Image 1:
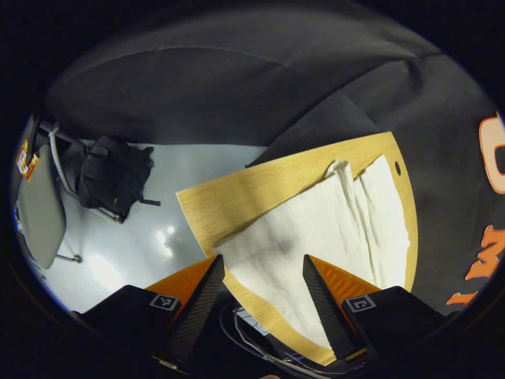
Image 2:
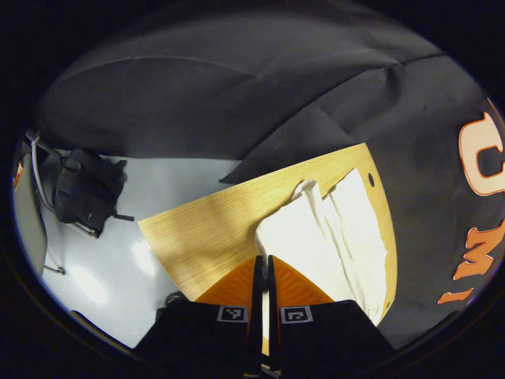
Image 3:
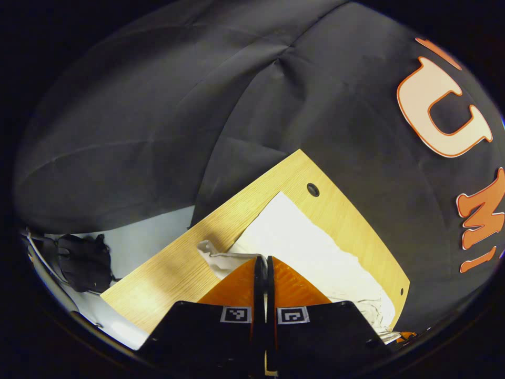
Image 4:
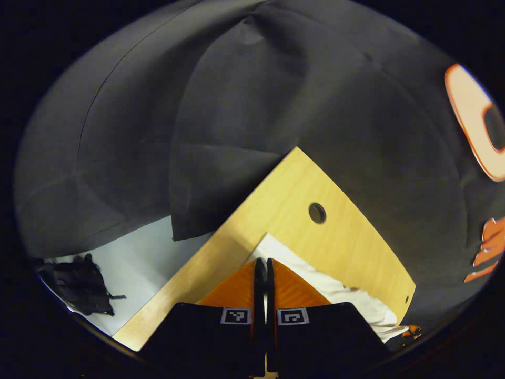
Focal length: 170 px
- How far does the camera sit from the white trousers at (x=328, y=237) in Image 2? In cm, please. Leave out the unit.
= 27.9
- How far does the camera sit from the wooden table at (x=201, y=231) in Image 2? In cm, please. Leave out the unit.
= 19.0
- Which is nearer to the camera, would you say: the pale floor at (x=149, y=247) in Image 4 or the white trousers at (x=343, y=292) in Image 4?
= white trousers
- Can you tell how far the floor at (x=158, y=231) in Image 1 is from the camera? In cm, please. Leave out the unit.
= 85.2
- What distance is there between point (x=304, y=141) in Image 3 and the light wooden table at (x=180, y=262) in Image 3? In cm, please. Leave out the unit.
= 62.5
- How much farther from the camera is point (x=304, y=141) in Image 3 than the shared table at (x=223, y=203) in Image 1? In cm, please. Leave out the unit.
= 43.2
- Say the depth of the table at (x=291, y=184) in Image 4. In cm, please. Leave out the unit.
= 40.2
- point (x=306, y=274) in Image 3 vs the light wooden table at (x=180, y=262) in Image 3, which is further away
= point (x=306, y=274) in Image 3
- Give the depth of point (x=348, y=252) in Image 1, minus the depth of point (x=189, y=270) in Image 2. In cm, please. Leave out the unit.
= 8.1
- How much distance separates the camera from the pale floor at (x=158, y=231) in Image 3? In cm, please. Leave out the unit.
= 93.5
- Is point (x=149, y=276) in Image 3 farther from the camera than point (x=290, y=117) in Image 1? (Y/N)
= N.
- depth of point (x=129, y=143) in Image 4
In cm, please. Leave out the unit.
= 29.3
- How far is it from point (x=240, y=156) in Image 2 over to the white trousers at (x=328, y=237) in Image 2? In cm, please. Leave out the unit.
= 84.7
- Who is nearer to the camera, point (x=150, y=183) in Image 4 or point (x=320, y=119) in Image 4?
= point (x=320, y=119) in Image 4
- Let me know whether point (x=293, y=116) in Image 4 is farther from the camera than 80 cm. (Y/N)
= N.
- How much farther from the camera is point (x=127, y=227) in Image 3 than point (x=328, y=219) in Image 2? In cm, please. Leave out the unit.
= 54.9
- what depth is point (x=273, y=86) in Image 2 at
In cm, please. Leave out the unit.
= 44.4
